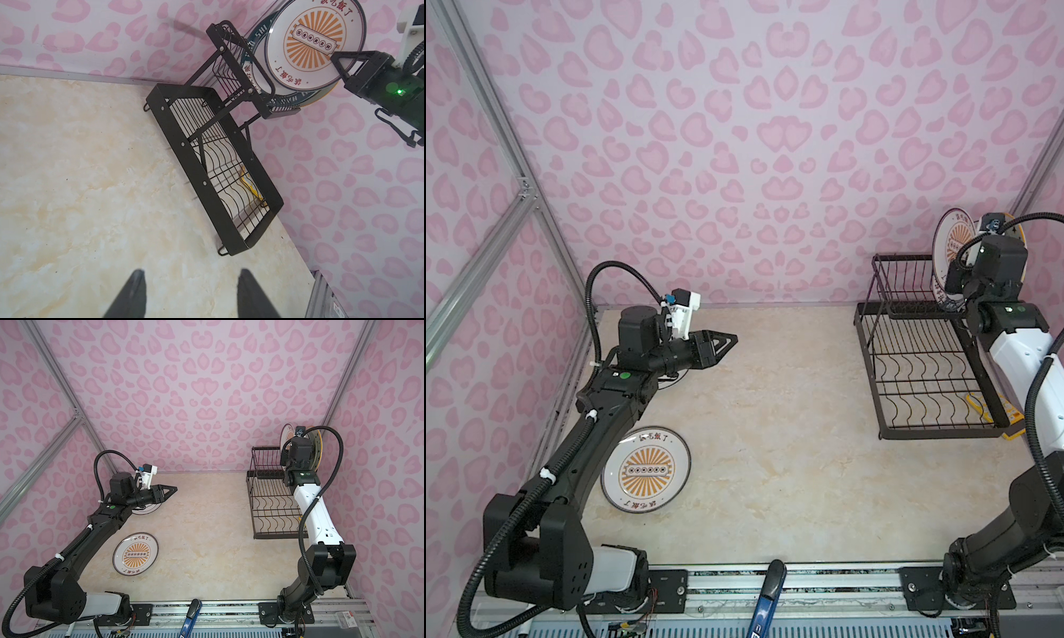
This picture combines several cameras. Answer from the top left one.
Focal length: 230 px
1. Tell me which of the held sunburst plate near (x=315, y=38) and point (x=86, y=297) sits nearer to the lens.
point (x=86, y=297)
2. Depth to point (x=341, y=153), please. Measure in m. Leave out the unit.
0.737
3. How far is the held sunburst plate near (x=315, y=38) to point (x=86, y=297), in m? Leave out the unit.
0.584
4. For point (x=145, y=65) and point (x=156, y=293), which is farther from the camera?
point (x=145, y=65)
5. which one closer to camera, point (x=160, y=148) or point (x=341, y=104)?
point (x=160, y=148)
